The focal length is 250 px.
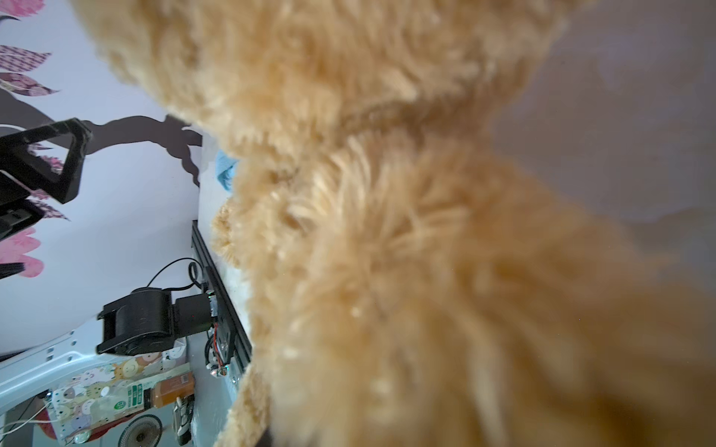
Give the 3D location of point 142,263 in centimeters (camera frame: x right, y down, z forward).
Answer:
(-53.3, 12.8, 65.4)

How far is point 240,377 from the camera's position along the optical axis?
0.376 metres

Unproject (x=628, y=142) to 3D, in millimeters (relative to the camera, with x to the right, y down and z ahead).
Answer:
(91, -21, 81)

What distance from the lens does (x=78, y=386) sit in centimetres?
61.9

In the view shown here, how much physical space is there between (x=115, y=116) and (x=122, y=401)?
0.675 metres

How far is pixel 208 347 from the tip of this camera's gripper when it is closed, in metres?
0.533

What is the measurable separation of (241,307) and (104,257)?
0.464 m

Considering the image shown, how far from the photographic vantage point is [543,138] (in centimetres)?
9.6

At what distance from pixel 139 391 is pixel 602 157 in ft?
3.213

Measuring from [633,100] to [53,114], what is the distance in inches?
30.89

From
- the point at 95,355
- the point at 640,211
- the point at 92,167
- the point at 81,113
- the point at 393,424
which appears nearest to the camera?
the point at 393,424

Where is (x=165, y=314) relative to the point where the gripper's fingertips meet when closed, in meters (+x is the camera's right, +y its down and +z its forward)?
(-0.284, 0.100, 0.298)

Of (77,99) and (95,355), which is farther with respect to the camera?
(77,99)

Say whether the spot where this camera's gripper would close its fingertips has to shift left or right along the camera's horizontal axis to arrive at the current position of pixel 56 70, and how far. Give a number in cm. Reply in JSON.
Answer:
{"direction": "left", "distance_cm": 54.3}

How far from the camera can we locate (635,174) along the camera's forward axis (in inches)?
3.15

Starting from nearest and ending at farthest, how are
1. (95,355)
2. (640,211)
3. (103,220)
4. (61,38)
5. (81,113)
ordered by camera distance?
1. (640,211)
2. (95,355)
3. (61,38)
4. (81,113)
5. (103,220)

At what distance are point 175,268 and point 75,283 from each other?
19.3 cm

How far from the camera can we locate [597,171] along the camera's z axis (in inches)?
3.41

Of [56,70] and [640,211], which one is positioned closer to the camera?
[640,211]

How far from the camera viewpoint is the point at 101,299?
2.043 ft

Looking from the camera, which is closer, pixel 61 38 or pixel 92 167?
pixel 61 38

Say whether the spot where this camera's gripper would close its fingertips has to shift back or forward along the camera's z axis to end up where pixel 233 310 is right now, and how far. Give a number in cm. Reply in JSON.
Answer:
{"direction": "forward", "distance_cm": 32.2}

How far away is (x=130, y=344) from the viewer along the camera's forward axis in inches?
14.36

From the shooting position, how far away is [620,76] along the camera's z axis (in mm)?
82

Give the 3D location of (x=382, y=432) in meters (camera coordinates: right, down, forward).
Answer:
(0.007, 0.043, 0.052)

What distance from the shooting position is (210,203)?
0.536 metres

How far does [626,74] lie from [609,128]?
0.051 ft
